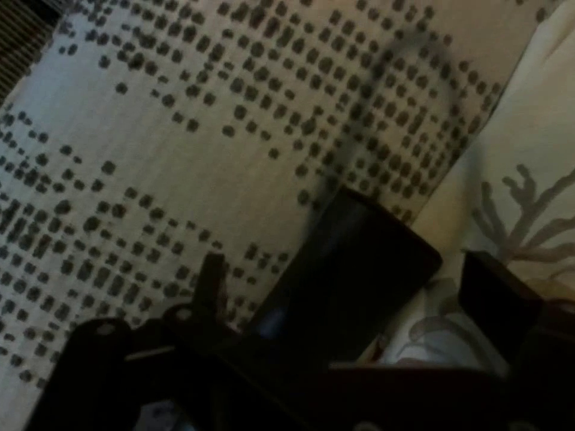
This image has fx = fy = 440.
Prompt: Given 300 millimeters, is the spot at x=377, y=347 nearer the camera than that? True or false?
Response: True.

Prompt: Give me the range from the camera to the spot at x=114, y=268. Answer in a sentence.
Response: The distance from the camera to the spot at x=114, y=268 comes out to 172 millimeters.

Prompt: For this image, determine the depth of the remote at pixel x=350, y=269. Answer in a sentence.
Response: Relative to the camera, the remote at pixel x=350, y=269 sits at a depth of 171 millimeters.

